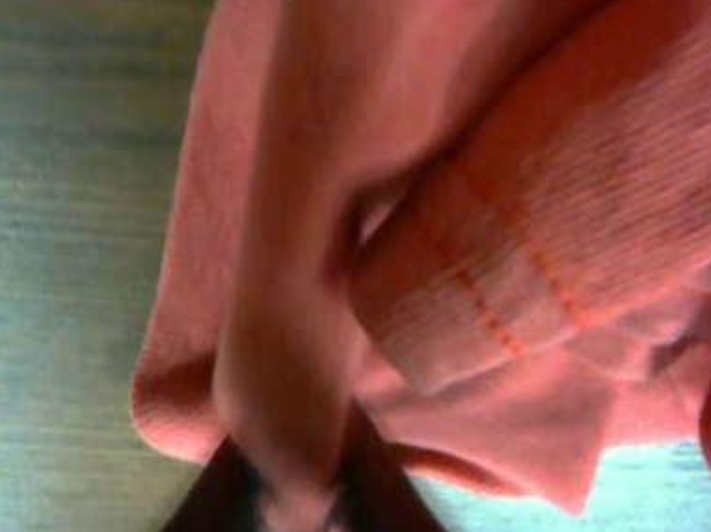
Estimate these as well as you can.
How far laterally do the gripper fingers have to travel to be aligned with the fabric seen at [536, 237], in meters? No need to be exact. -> 0.03 m right, roughly.
